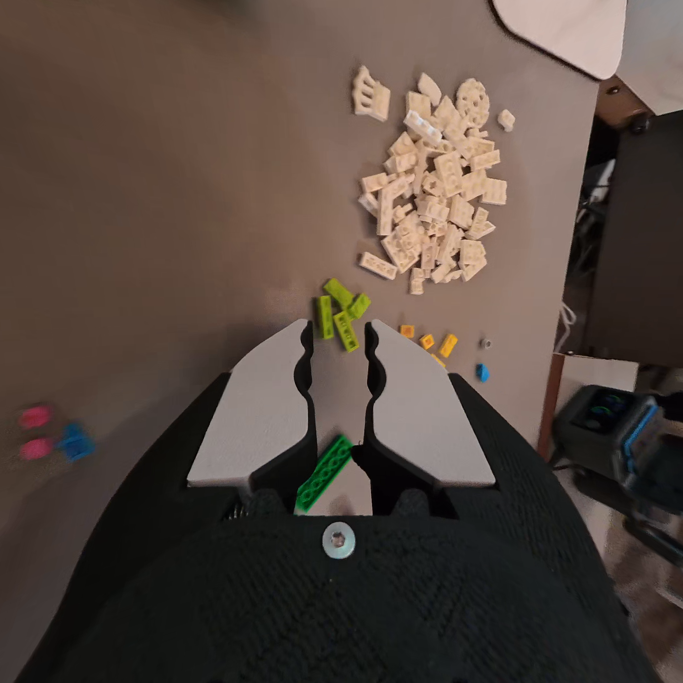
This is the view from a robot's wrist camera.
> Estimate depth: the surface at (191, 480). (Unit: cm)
6.3 cm
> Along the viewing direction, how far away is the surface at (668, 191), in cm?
28.7 cm
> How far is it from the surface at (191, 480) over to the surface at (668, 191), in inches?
18.2 in
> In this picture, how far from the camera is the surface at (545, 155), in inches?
9.1 in
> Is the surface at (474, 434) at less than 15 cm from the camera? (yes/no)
Yes
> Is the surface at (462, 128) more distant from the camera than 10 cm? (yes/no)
Yes
